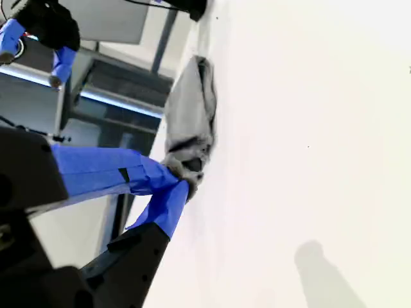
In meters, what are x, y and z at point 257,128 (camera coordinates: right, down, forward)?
(0.042, -0.022, 0.246)

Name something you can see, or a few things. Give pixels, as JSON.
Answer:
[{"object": "towel", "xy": [189, 108]}]

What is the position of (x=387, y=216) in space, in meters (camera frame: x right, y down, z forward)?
(0.073, 0.026, 0.118)

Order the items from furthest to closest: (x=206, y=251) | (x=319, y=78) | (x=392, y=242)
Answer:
(x=206, y=251)
(x=319, y=78)
(x=392, y=242)

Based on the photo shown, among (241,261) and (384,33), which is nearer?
(384,33)

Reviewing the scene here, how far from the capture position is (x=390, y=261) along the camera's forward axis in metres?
0.113

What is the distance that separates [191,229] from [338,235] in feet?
0.696

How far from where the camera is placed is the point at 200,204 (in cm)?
32.7

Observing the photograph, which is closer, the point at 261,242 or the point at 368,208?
the point at 368,208

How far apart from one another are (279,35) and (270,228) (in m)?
0.167

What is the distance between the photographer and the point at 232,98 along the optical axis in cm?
32.5

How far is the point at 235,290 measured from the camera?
21.1 cm

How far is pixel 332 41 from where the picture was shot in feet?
0.591

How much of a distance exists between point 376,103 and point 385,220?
2.12 inches

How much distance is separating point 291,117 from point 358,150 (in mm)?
68

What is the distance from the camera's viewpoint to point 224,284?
22.6 cm

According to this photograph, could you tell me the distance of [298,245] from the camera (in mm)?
164

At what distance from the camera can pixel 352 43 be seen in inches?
6.40
